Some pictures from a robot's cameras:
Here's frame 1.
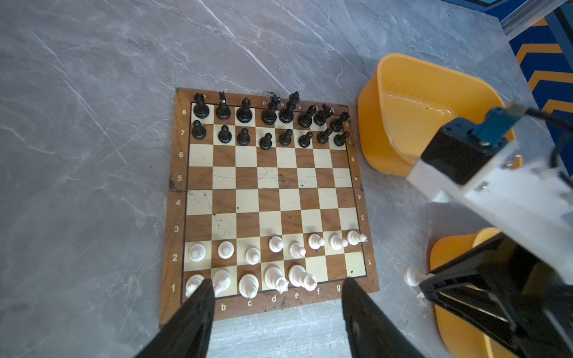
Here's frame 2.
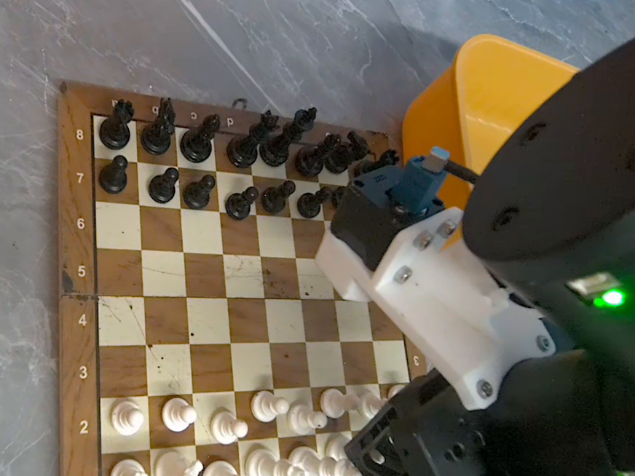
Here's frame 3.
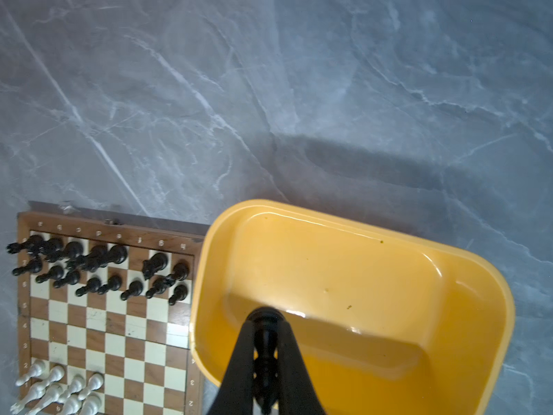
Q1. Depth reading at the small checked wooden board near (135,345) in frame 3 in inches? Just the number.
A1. 10.6

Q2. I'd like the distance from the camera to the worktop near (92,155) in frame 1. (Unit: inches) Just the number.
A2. 8.6

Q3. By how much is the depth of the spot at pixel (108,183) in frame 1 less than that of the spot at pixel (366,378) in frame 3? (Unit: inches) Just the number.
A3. 1.5

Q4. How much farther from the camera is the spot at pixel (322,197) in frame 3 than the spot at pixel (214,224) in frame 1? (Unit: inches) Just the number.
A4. 1.3

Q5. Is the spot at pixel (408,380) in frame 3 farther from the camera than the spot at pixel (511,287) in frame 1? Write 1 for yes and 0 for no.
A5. 1

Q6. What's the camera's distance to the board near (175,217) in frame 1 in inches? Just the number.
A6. 8.2

